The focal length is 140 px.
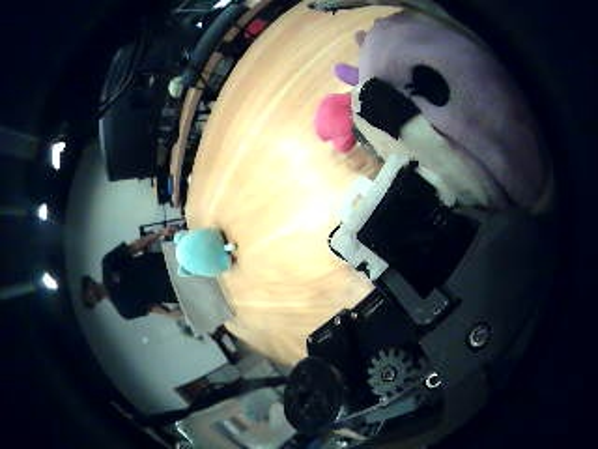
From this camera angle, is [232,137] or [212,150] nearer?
[232,137]

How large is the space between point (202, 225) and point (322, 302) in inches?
19.71

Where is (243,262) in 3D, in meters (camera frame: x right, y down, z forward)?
(-0.113, 0.090, 0.282)

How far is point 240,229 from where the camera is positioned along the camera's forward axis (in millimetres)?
265

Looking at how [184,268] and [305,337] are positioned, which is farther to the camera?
[184,268]

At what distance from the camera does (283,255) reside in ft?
0.64

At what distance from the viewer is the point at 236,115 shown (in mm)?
222

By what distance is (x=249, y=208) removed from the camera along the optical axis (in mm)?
231

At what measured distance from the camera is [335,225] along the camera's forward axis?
0.14 metres

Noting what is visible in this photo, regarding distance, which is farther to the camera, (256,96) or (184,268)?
(184,268)

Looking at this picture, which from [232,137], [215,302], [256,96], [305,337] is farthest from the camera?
[215,302]

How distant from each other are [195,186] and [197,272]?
38.3 centimetres

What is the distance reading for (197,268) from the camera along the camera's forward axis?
25.5 centimetres

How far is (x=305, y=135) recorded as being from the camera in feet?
0.46

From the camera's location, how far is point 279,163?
0.562 feet

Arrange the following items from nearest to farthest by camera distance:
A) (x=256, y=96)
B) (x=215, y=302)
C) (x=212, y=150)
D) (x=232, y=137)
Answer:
(x=256, y=96), (x=232, y=137), (x=212, y=150), (x=215, y=302)

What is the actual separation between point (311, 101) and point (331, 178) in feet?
0.31

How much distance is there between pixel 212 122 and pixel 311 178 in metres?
0.39

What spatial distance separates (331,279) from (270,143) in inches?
7.51

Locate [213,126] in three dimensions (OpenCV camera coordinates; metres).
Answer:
(-0.226, -0.258, 0.301)

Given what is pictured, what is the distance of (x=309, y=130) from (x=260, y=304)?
32.6 cm

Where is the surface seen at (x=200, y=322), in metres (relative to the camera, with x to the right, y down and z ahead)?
(-0.308, 0.326, 0.326)

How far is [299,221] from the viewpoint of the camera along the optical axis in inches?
6.52
